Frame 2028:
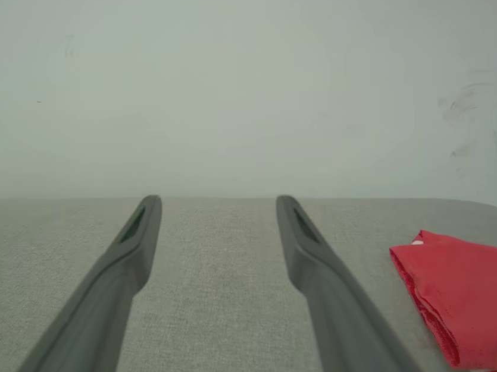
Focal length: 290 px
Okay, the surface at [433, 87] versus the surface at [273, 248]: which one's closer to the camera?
The surface at [273, 248]
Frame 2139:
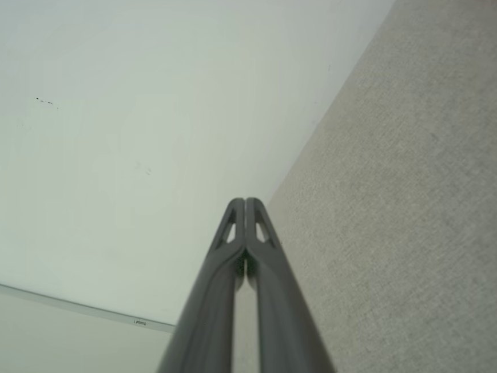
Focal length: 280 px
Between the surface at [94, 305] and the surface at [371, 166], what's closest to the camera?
The surface at [371, 166]
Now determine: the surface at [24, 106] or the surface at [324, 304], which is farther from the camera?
The surface at [24, 106]
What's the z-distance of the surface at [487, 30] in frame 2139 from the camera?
18.6 centimeters
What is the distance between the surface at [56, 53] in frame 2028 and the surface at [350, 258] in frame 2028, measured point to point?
65.7 centimeters
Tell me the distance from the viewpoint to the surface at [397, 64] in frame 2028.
53.1 centimeters
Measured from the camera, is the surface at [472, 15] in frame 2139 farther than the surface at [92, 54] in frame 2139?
No
